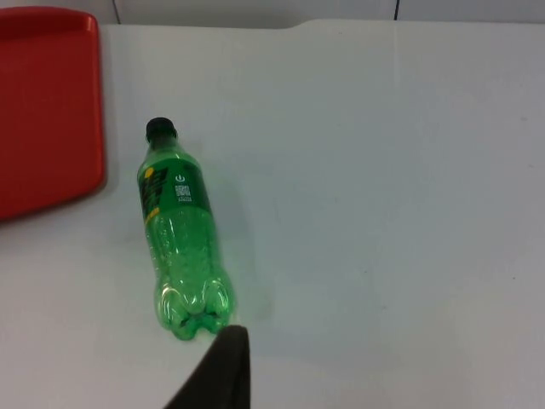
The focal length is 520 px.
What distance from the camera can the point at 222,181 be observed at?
539 millimetres

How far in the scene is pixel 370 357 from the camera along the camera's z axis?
414mm

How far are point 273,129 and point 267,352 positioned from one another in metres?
0.269

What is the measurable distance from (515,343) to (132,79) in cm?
51.5

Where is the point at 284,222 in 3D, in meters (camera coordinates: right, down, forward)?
(0.013, 0.003, 0.503)

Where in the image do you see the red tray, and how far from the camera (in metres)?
(47, 102), 0.624 metres

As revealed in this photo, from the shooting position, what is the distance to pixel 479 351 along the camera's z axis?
0.416m

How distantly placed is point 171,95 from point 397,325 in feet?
1.261

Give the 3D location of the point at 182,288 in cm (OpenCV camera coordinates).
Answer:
(-6.9, 5.3, 40.1)

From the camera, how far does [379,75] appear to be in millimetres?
645

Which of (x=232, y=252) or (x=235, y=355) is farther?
(x=232, y=252)

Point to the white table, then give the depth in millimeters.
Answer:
(383, 214), 506 millimeters

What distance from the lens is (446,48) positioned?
676mm

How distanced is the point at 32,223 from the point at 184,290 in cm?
20.5

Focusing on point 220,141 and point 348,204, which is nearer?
point 348,204

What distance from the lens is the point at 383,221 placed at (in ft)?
1.642

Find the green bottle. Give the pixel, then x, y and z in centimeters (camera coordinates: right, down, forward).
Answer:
(180, 231), at (-7.4, 1.0, 42.6)

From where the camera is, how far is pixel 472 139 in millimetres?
569

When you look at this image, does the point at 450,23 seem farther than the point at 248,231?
Yes

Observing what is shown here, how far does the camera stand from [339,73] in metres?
0.649
